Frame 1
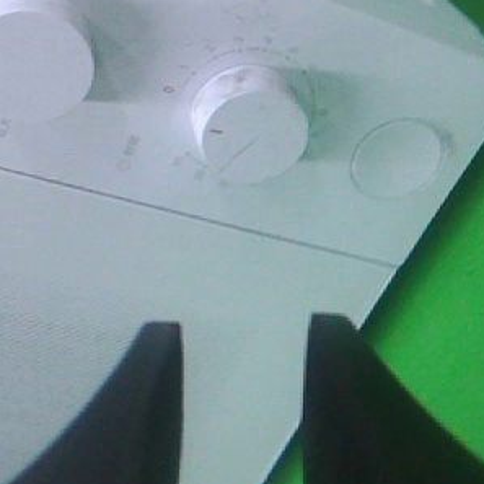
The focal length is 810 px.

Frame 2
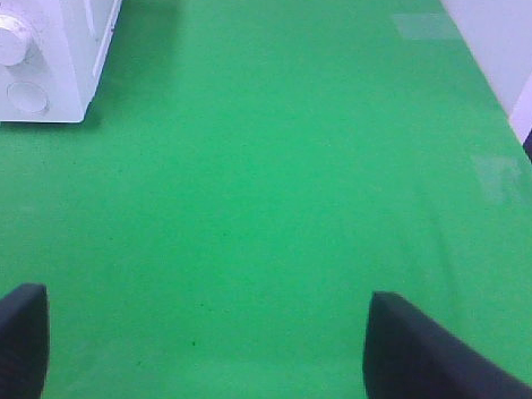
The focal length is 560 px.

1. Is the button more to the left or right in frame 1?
right
